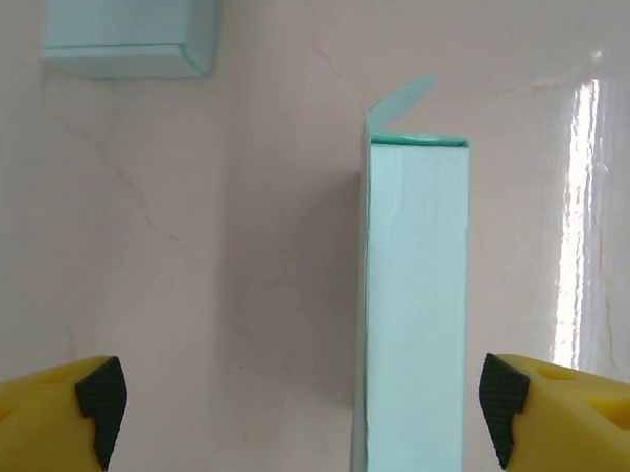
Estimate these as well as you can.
In the gripper's frame, the box seen at [113, 25] sits relative to its pointing line, up or down, at 74 millimetres up.
Relative to the gripper, the box seen at [113, 25] is on the left.
